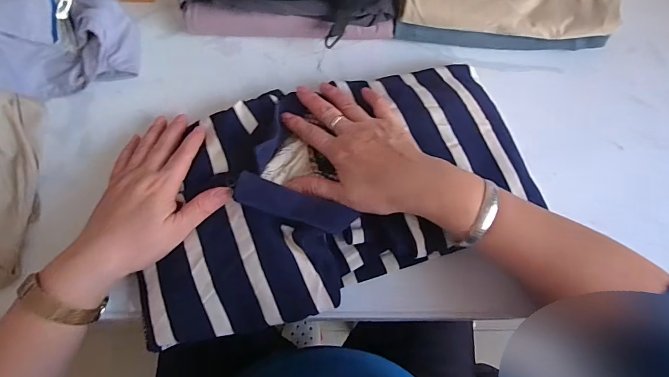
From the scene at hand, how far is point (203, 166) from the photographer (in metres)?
0.373

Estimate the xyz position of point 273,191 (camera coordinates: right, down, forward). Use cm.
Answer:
(-5.7, 0.3, 35.2)

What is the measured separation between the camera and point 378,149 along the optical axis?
1.131 feet

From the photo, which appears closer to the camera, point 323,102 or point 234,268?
point 234,268

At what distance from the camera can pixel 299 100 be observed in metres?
0.407

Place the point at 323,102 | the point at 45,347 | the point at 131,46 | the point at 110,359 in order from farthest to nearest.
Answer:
the point at 110,359, the point at 131,46, the point at 323,102, the point at 45,347

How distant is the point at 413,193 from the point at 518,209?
3.33 inches

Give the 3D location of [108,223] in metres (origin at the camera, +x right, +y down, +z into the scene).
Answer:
(-0.188, 0.029, 0.315)

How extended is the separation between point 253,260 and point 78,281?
0.445 feet

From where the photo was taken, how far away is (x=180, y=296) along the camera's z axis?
0.326 meters

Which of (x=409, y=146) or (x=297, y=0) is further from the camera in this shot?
(x=297, y=0)

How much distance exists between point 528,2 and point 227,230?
0.411 metres

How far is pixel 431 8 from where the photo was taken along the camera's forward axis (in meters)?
0.418

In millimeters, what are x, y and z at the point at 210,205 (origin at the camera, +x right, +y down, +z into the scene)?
(-114, 15, 346)

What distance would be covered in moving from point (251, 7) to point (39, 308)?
34.1 cm

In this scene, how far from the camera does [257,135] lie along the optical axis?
39.0cm

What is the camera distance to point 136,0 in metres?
0.470

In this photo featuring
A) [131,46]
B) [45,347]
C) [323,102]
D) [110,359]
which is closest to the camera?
[45,347]

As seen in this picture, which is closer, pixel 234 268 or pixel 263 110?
pixel 234 268

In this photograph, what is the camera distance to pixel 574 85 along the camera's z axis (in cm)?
47.1

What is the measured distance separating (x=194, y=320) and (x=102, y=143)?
22.3 centimetres

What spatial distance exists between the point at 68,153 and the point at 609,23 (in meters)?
0.612

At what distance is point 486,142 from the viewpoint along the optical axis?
39.3cm
